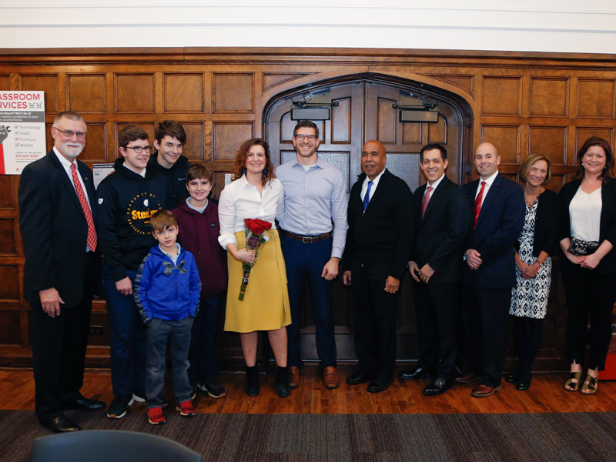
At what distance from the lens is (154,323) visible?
3041 mm

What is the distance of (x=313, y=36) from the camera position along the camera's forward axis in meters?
3.91

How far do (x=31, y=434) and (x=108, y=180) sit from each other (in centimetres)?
164

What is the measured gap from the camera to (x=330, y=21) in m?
3.90

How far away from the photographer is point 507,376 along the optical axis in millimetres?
3860

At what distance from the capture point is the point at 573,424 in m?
3.07

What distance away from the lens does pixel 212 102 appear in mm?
3959

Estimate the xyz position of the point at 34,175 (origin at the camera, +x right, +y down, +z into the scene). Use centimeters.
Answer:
(-161, -33, 285)

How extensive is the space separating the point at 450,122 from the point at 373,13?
3.68 ft

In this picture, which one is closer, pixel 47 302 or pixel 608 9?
pixel 47 302

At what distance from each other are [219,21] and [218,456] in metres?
3.23

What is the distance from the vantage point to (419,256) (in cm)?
353

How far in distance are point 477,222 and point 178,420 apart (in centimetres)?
248

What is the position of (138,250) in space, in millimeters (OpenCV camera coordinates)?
(-1112, 129, 3155)

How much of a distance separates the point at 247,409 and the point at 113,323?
1080 mm

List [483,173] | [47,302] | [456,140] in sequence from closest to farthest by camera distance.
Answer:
[47,302], [483,173], [456,140]

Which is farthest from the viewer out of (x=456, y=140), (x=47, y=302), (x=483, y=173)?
(x=456, y=140)

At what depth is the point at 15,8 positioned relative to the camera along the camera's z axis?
3.98 metres

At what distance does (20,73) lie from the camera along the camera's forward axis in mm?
3999

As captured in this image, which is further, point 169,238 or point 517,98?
point 517,98

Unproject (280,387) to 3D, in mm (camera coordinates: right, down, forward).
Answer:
(-201, 1157, 3529)

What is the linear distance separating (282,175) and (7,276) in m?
2.58

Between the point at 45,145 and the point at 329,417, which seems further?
the point at 45,145
